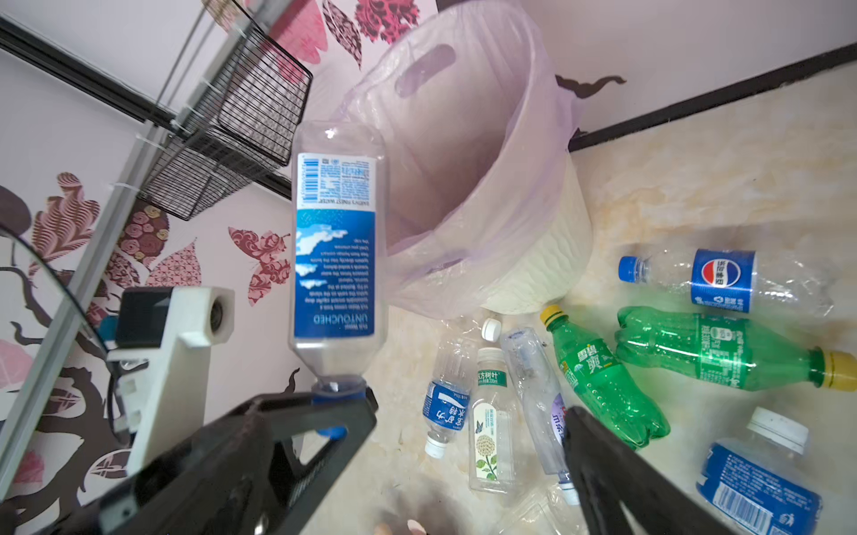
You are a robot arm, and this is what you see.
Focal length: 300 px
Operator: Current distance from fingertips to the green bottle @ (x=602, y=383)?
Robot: 314 mm
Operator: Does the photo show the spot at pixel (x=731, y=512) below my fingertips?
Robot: Yes
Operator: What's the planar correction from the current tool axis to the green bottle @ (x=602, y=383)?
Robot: Right by 203 mm / down by 173 mm
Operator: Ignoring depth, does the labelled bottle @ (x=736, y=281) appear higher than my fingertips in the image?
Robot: Yes
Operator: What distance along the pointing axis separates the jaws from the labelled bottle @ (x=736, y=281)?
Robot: 176 mm
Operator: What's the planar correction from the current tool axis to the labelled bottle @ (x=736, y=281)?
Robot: Right by 305 mm / down by 61 mm
